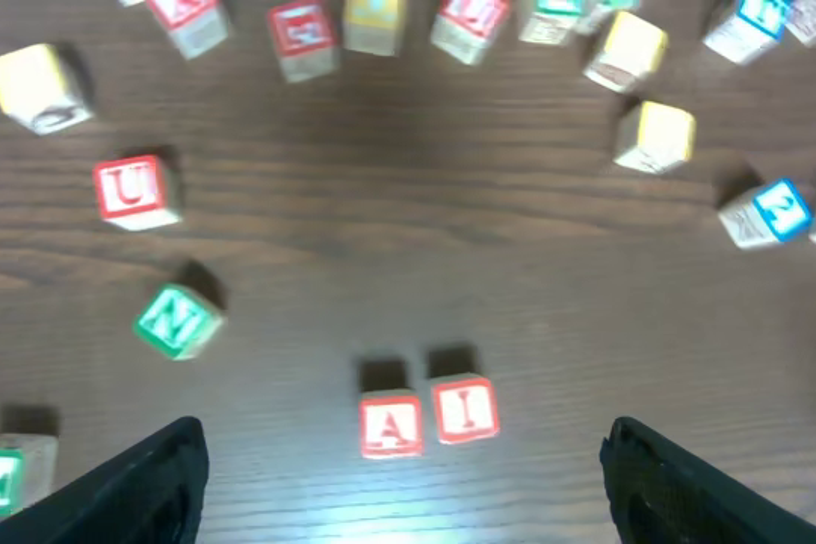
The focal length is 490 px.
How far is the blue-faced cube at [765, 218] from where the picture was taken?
28.9 centimetres
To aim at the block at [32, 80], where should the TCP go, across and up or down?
19.0 centimetres to the left / 5.1 centimetres up
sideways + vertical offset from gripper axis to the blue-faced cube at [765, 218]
21.7 centimetres to the right / 2.6 centimetres down
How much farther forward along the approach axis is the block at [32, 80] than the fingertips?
19.7 centimetres
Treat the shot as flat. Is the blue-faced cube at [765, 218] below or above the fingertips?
above
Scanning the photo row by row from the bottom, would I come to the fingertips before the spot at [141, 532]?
no
